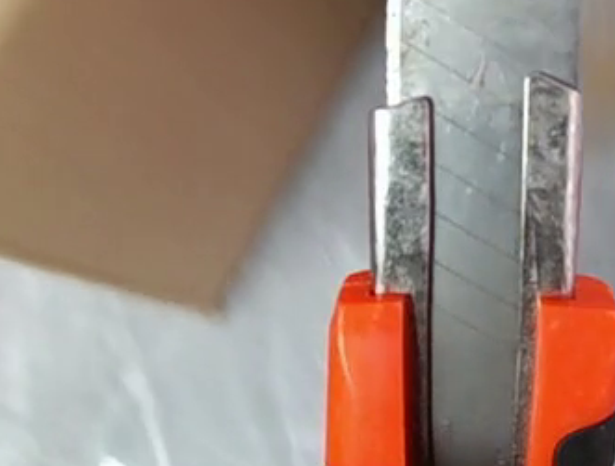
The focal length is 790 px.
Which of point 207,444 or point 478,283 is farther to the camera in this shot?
point 207,444

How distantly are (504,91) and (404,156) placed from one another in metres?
0.011

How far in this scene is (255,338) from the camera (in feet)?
0.929

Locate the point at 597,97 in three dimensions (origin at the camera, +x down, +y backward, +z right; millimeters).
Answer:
(-36, -200, 77)

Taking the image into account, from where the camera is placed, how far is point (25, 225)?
177 mm

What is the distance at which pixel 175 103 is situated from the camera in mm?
206

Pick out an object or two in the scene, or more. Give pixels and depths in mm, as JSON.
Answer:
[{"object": "knife", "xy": [482, 158], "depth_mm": 72}]

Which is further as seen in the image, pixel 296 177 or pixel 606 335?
pixel 296 177

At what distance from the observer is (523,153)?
0.071m

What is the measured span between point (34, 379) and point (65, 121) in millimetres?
169

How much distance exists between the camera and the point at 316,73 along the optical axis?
26.4 cm

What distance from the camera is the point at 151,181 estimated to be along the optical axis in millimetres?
213

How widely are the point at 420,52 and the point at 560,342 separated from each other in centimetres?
3.0

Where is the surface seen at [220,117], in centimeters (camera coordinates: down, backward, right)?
(-3.3, -22.8, -2.6)

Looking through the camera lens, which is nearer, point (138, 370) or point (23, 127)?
point (23, 127)

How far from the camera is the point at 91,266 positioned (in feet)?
0.685

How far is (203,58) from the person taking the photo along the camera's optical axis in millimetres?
207
